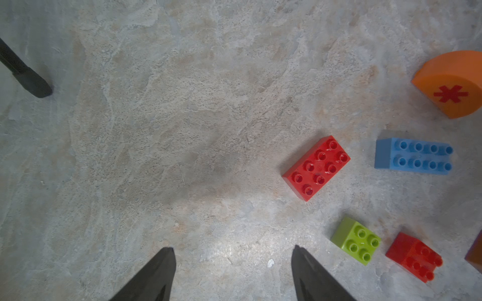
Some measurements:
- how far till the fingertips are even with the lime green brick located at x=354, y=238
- 57 mm.
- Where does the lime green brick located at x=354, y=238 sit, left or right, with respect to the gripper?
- Right.
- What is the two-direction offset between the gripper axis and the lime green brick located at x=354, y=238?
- Right: 123 mm / down: 59 mm.
